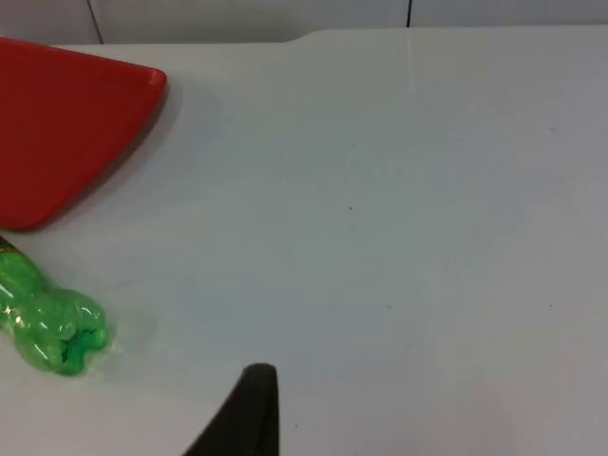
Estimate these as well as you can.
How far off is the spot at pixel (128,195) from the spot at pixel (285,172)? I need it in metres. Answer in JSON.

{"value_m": 0.151}

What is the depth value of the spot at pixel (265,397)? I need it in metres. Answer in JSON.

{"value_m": 0.100}

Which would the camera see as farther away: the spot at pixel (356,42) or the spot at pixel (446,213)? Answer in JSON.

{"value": "spot at pixel (356,42)"}

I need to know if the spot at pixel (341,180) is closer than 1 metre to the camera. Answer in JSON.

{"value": true}

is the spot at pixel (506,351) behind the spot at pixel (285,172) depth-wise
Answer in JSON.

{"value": false}

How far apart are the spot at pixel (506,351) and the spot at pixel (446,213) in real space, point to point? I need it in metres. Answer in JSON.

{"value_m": 0.142}

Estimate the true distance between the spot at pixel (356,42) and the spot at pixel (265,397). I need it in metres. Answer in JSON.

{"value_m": 0.670}

